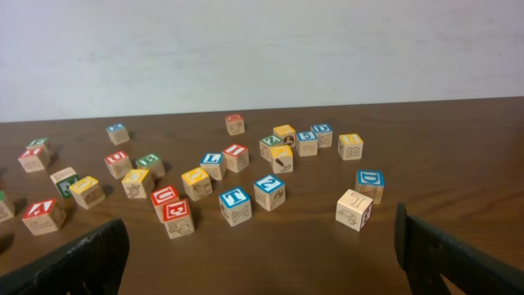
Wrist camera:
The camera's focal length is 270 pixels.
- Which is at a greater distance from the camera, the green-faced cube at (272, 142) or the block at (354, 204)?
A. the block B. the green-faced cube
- B
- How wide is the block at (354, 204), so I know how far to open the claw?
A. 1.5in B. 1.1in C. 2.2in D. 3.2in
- A
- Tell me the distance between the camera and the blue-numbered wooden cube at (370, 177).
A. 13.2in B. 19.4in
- A
